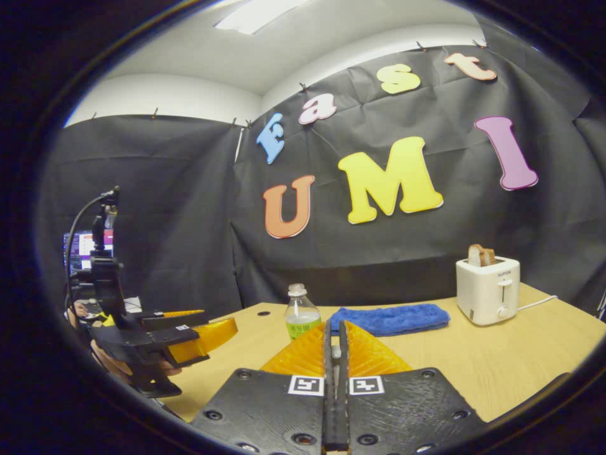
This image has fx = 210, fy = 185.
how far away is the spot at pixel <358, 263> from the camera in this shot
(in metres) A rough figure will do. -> 0.68 metres.
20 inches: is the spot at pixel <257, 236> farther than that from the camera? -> Yes.
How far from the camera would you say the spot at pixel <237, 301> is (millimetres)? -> 1040 millimetres.
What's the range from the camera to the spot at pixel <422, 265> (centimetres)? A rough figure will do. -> 54 centimetres.
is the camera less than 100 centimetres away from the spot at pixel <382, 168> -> Yes.
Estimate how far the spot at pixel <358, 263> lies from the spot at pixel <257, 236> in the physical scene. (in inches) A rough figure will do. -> 22 inches.
